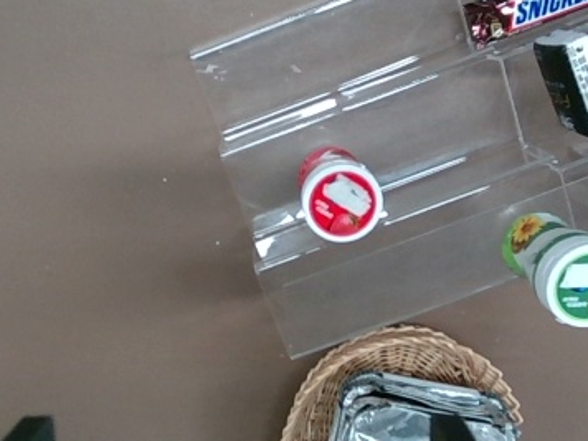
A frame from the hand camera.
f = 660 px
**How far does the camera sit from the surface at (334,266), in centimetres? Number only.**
54.8

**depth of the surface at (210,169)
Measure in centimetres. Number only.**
57.9

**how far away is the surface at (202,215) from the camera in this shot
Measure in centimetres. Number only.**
59.0

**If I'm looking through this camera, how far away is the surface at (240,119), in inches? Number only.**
22.2

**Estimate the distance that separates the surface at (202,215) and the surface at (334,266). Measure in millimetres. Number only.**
131

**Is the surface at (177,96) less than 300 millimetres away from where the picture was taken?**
No.

